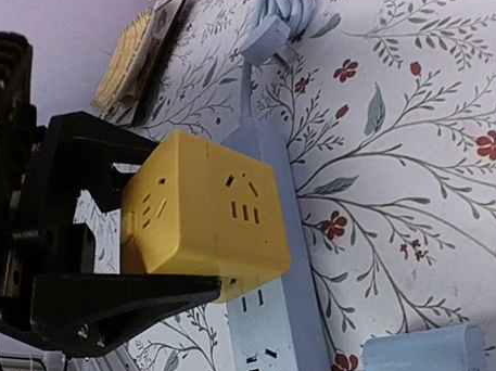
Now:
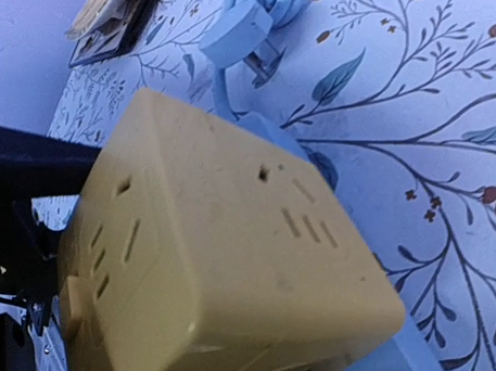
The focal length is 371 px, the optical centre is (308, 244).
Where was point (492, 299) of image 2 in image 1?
[325, 289]
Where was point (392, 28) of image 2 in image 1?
[286, 118]
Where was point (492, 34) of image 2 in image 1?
[337, 116]
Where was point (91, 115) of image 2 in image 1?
hidden
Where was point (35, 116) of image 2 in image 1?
hidden
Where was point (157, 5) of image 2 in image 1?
[159, 86]
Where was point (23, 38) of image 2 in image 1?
[56, 105]
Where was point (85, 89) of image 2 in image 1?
hidden
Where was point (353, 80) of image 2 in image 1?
hidden
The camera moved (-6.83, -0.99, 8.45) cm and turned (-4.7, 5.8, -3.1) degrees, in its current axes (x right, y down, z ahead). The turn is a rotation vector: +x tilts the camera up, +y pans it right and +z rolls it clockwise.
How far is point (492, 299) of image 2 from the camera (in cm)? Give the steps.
In image 1: (325, 289)
Lens distortion: too large to triangulate
Estimated depth ≈ 10.4 cm
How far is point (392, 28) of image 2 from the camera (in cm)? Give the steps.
In image 1: (286, 118)
Lens distortion: too large to triangulate
Estimated depth ≈ 13.8 cm
